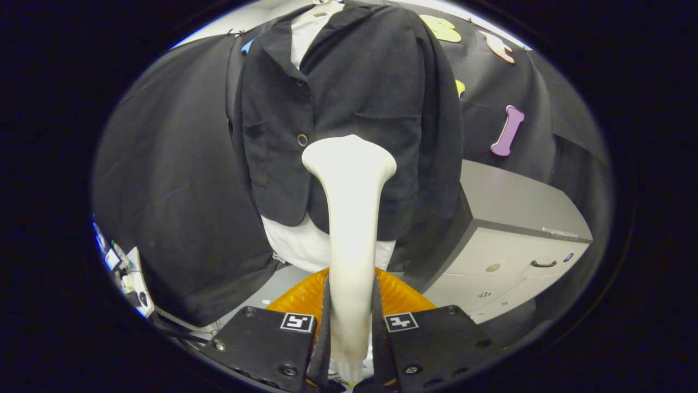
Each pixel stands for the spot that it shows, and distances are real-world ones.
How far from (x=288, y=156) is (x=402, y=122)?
8.18 inches

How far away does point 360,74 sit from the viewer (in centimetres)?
20.3

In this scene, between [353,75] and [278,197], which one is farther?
[278,197]

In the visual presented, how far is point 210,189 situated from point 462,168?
1.13 m

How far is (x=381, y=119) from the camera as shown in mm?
232

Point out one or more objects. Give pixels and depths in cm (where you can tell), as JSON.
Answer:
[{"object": "garment steamer", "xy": [349, 218], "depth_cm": 13.1}, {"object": "grey cabinet", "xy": [512, 240]}, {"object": "white shirt", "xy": [305, 245], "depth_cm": 40.8}, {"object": "dark jacket", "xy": [349, 109], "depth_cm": 23.8}]

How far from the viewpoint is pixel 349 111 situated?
240 mm

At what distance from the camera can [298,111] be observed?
0.844 ft

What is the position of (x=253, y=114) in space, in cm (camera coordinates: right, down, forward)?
(-21.2, -20.5, 28.1)

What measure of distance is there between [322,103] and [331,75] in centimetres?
6.1

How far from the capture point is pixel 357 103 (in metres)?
0.23

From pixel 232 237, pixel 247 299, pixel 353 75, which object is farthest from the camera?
pixel 247 299

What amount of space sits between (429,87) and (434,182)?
20.2 centimetres

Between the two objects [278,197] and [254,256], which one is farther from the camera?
[254,256]

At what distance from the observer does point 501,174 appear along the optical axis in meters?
0.34

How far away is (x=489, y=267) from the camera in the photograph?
0.29 m

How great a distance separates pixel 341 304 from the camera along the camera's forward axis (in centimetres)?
9.5

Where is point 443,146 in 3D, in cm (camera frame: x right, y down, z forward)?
(15.1, -10.4, 25.9)
